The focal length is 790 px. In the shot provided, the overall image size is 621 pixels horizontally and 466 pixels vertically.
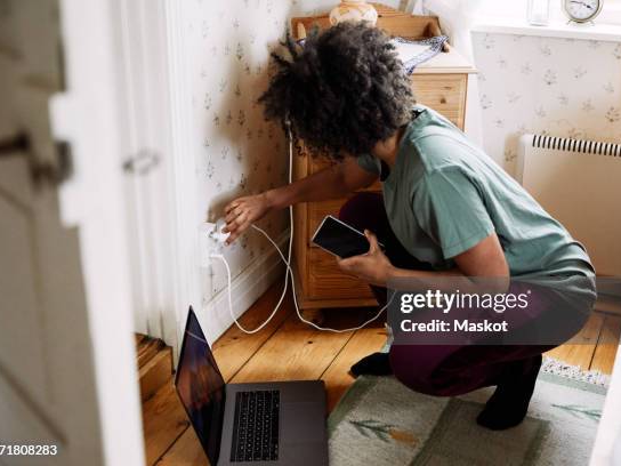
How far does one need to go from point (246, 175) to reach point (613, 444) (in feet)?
4.23

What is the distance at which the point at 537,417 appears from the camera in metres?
1.83

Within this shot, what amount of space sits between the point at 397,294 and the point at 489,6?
107 centimetres

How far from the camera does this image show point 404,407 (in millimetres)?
1862

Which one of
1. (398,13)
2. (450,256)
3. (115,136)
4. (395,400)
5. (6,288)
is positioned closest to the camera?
(115,136)

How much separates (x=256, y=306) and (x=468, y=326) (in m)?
0.79

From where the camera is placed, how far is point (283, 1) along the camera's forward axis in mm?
2244

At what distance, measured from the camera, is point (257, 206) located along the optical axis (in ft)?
6.34

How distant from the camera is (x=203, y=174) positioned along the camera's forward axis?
1923 millimetres

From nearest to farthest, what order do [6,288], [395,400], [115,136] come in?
[115,136] → [6,288] → [395,400]

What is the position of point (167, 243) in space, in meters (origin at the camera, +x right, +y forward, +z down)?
(-0.31, 1.74, 0.02)

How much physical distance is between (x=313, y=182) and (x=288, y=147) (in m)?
0.43

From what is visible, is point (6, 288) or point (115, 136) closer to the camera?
point (115, 136)

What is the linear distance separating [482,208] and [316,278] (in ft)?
2.42

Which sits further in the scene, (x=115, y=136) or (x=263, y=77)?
(x=263, y=77)

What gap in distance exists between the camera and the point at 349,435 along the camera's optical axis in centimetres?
176

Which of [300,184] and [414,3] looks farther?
[414,3]

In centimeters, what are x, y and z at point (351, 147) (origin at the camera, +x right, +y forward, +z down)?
(8, 158, -17)

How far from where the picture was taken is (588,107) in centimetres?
229

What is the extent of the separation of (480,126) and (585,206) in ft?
1.31

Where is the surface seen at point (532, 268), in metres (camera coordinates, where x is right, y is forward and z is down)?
(0.46, 1.65, 0.08)

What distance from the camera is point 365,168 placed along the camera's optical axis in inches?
75.2

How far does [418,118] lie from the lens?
163 centimetres
